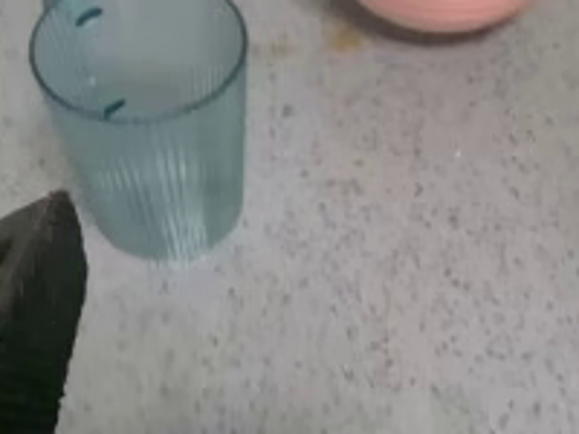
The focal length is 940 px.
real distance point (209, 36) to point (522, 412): 0.210 meters
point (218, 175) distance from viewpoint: 0.401 meters
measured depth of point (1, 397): 0.094 meters
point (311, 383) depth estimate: 0.405 meters
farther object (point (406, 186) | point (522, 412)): point (406, 186)
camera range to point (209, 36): 0.406 meters
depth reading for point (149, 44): 0.423 meters
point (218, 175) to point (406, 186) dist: 0.109 meters
